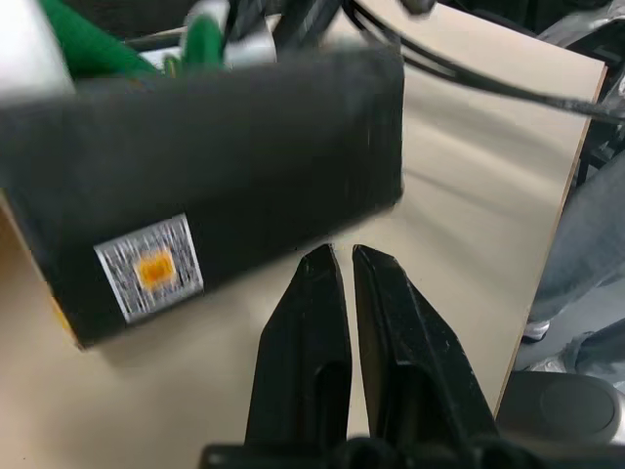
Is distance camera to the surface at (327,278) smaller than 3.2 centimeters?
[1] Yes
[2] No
2
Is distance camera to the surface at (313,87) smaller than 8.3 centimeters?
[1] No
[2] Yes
1
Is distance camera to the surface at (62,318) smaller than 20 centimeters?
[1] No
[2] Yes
2
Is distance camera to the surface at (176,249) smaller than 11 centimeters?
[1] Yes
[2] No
2
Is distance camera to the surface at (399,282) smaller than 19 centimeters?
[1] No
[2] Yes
2
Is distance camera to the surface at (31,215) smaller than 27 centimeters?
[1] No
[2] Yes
2
